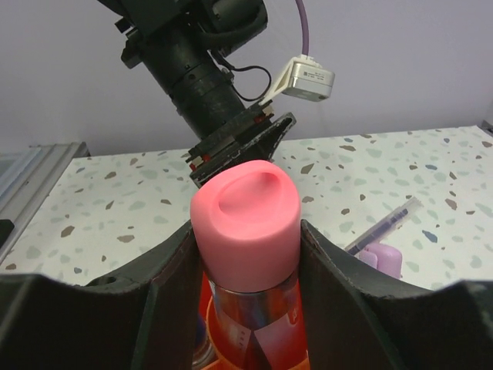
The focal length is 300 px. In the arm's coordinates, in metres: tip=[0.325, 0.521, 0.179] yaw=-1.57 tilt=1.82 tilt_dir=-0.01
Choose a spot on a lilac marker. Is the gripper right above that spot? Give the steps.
Lilac marker: at (383, 260)
Spot straight below the gripper: (257, 369)
Error right in the image ~ 0.073 m
Error up in the image ~ 0.002 m
Image right, in the arm's axes = (cos(yaw), sin(yaw)) = (cos(-1.57), sin(-1.57)) = (0.001, -1.000)
Image up, in the arm's axes = (-sin(yaw), cos(yaw)) = (1.000, 0.001)
Move = error right * image right + error up * image up = 0.073 * (0.001, -1.000) + 0.002 * (1.000, 0.001) = (0.002, -0.073) m
Goal = tip + move = (0.325, 0.521) + (0.002, -0.073) = (0.327, 0.448) m
Length of the move = sqrt(0.002**2 + (-0.073)**2) = 0.073 m
Lined up (within 0.02 m)? 0.073 >= 0.02, so no
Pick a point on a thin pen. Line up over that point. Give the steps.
Thin pen: at (385, 224)
Spot straight below the gripper: (257, 369)
Error right in the image ~ 0.082 m
Error up in the image ~ 0.027 m
Image right, in the arm's axes = (cos(yaw), sin(yaw)) = (cos(-1.57), sin(-1.57)) = (0.001, -1.000)
Image up, in the arm's axes = (-sin(yaw), cos(yaw)) = (1.000, 0.001)
Move = error right * image right + error up * image up = 0.082 * (0.001, -1.000) + 0.027 * (1.000, 0.001) = (0.027, -0.082) m
Goal = tip + move = (0.325, 0.521) + (0.027, -0.082) = (0.352, 0.439) m
Length of the move = sqrt(0.027**2 + (-0.082)**2) = 0.086 m
Lined up before moving (within 0.02 m)? 0.086 >= 0.02, so no
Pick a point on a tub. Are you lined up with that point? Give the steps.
Tub: at (220, 339)
Spot straight below the gripper: (257, 369)
Error right in the image ~ -0.016 m
Error up in the image ~ -0.032 m (measured in the arm's xy plane; from this camera angle, the point appears above the landing spot)
Image right, in the arm's axes = (cos(yaw), sin(yaw)) = (cos(-1.57), sin(-1.57)) = (0.001, -1.000)
Image up, in the arm's axes = (-sin(yaw), cos(yaw)) = (1.000, 0.001)
Move = error right * image right + error up * image up = -0.016 * (0.001, -1.000) + (-0.032) * (1.000, 0.001) = (-0.032, 0.016) m
Goal = tip + move = (0.325, 0.521) + (-0.032, 0.016) = (0.293, 0.537) m
Length of the move = sqrt((-0.032)**2 + 0.016**2) = 0.036 m
Lined up (within 0.02 m)? 0.036 >= 0.02, so no
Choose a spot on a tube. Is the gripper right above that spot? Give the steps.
Tube: at (246, 204)
Spot straight below the gripper: (257, 369)
Error right in the image ~ 0.000 m
Error up in the image ~ -0.023 m (measured in the arm's xy plane; from this camera angle, the point appears above the landing spot)
Image right, in the arm's axes = (cos(yaw), sin(yaw)) = (cos(-1.57), sin(-1.57)) = (0.001, -1.000)
Image up, in the arm's axes = (-sin(yaw), cos(yaw)) = (1.000, 0.001)
Move = error right * image right + error up * image up = 0.000 * (0.001, -1.000) + (-0.023) * (1.000, 0.001) = (-0.023, 0.000) m
Goal = tip + move = (0.325, 0.521) + (-0.023, 0.000) = (0.302, 0.521) m
Length of the move = sqrt((-0.023)**2 + 0.000**2) = 0.023 m
Lined up (within 0.02 m)? 0.023 >= 0.02, so no
